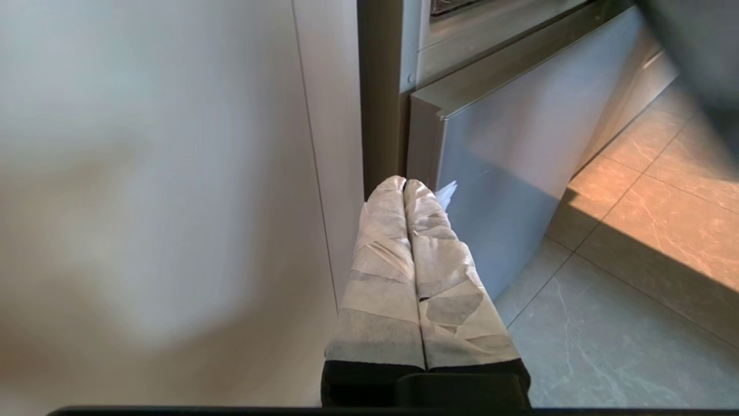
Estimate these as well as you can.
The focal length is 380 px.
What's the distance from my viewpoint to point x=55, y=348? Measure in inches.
11.4 inches
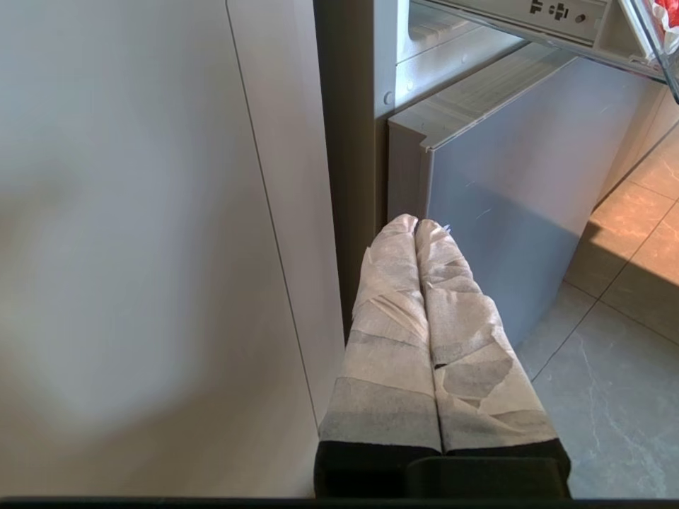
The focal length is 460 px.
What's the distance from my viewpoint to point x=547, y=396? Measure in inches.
40.7 inches
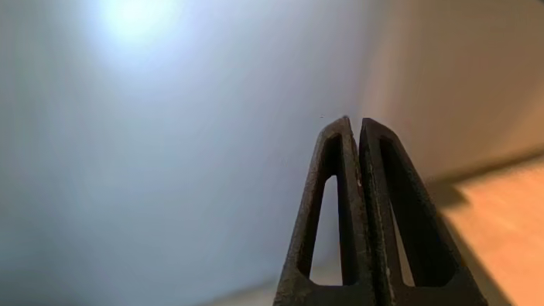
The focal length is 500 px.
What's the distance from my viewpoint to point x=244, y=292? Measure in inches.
41.8 inches
